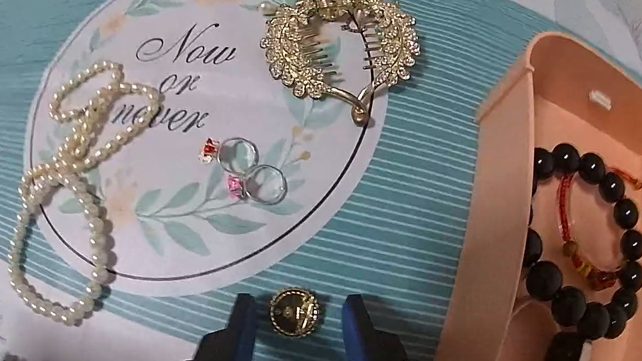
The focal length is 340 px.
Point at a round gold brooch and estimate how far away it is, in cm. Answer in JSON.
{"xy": [295, 313], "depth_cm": 12.9}
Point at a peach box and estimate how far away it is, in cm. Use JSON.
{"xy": [499, 186], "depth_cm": 10.7}
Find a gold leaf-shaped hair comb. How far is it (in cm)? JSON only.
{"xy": [337, 47], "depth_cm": 14.9}
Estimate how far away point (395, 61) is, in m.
0.136
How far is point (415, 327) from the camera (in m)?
0.127
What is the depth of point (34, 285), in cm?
13.7
